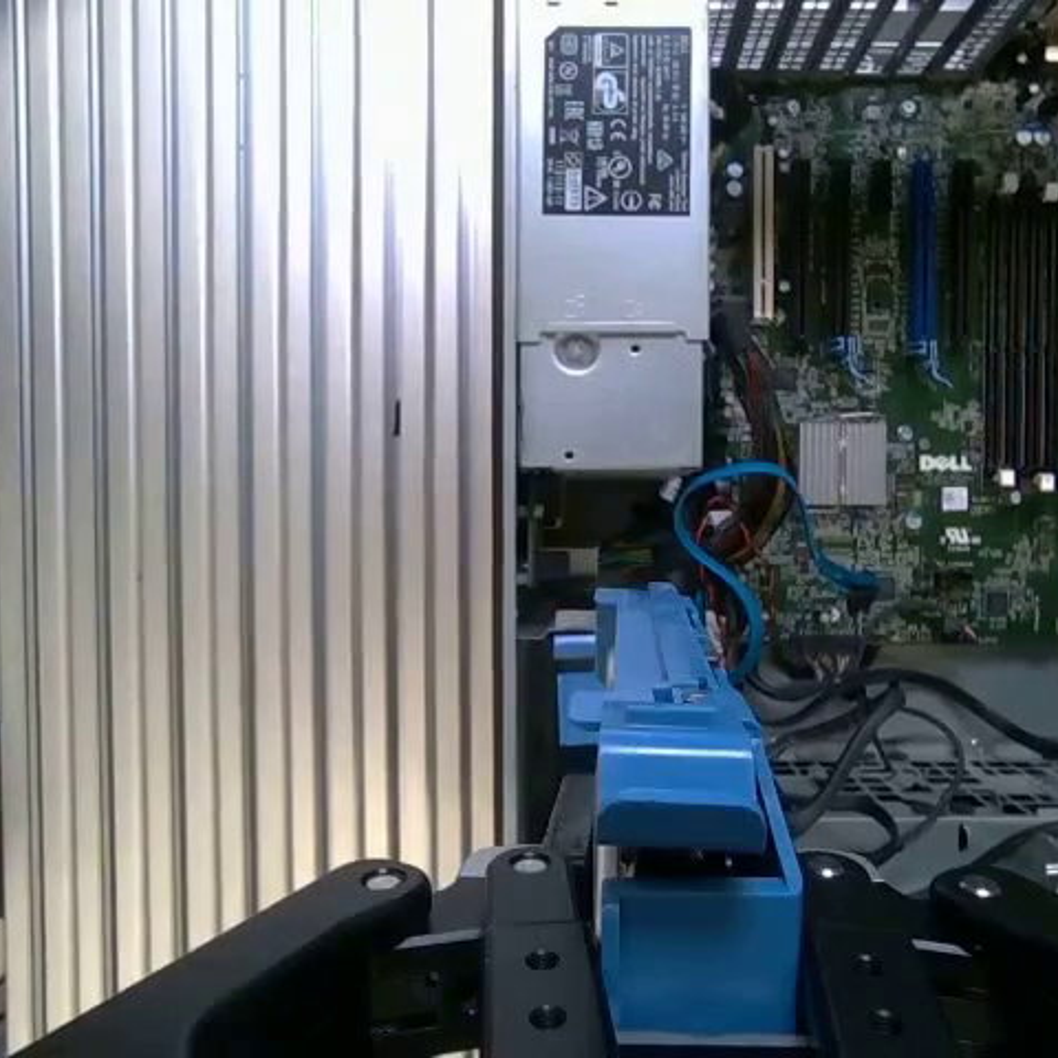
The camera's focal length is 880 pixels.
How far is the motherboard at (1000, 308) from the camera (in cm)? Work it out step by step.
Actual span ~ 28.3 cm
Edge pixels: (1000, 82), (1000, 642)
Apparent span = 642 - 82 = 560 px
Distance = focal length * actual span / apparent span = 880 * 28.3 / 560 = 44.5 cm
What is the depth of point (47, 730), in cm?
46.1
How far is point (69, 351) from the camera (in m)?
0.456
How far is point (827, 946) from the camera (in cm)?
9.4
